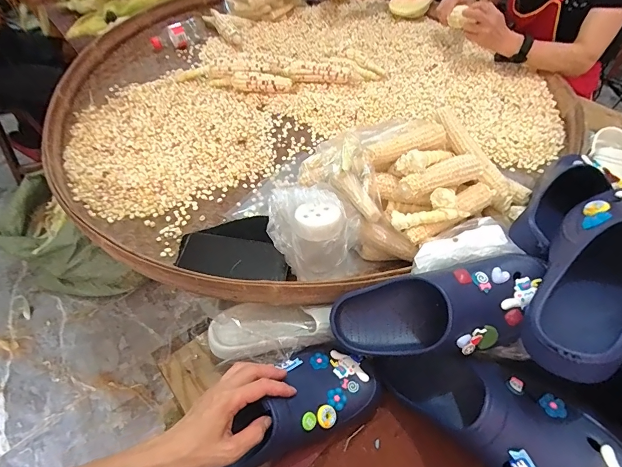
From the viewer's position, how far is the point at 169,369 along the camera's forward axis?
1.780ft

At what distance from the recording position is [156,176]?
0.755 m

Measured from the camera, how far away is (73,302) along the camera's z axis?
146.6 centimetres

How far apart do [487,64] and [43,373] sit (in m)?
1.724

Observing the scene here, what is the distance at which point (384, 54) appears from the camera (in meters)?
1.036

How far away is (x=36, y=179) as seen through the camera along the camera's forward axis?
4.977 ft

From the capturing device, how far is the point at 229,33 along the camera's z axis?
1069 mm

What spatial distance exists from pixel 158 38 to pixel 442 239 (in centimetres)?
109.9

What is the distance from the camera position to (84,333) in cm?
136.8

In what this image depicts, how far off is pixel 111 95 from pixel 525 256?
1.077m

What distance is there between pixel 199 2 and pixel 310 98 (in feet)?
2.499

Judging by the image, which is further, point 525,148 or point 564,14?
point 564,14

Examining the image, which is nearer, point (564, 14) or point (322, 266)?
point (322, 266)

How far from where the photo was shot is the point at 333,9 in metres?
1.246

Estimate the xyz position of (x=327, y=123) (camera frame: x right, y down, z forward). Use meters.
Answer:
(0.038, -0.257, 0.853)

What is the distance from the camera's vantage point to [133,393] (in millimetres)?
1196

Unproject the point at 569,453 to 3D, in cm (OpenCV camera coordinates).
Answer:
(25.2, 21.4, 35.6)

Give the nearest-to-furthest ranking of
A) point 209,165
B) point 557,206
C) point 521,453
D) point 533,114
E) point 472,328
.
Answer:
point 521,453
point 472,328
point 557,206
point 209,165
point 533,114

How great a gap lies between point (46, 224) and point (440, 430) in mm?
1597

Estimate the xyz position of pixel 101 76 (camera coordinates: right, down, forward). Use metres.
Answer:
(-0.626, -0.469, 1.091)

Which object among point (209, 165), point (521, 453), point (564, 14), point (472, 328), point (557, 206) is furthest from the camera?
point (564, 14)

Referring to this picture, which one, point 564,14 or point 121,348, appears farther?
point 121,348

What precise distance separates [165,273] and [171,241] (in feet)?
0.471
